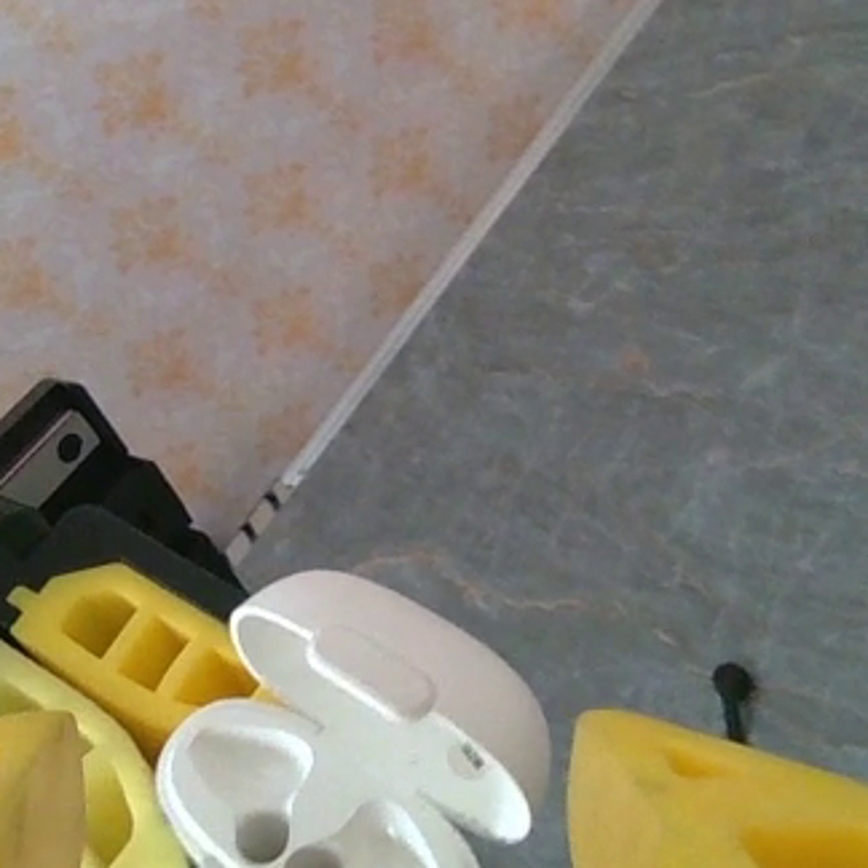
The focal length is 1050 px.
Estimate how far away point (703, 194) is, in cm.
56.7
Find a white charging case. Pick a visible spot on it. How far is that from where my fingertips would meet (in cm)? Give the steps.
Where the fingertips would meet: pixel (328, 760), depth ≈ 9.3 cm
White charging case: pixel (317, 805), depth ≈ 12.7 cm
Forward = object depth - fingertip depth = 12.7 - 9.3 = 3.4 cm
Right of the fingertips ≈ -0.1 cm
Down from the fingertips ≈ 1.8 cm
Distance = √(forward² + right² + down²) = √(3.4² + (-0.1)² + 1.8²) = 3.8 cm
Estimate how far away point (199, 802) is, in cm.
12.9
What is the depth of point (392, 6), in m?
0.697
